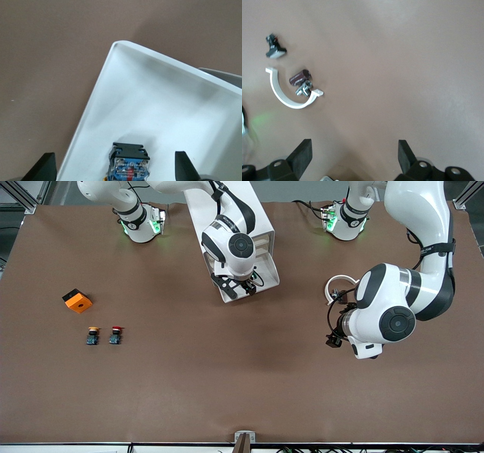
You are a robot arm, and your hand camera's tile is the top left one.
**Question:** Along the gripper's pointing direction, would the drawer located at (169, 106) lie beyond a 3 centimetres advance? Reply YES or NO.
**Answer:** YES

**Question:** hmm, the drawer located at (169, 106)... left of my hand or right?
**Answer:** right

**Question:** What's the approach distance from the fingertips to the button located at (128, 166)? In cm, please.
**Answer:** approx. 1.7 centimetres

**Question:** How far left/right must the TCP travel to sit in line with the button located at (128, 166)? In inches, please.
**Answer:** right: 0.4 inches

